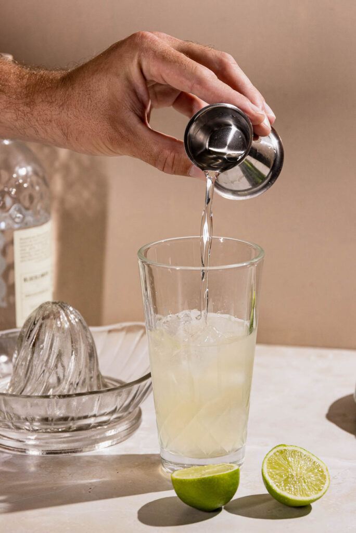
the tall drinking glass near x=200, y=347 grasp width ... 7.1 centimeters
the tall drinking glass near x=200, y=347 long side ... 15.3 centimeters
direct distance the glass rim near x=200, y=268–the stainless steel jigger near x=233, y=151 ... 9.4 centimeters
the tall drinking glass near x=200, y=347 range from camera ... 65.8 centimeters
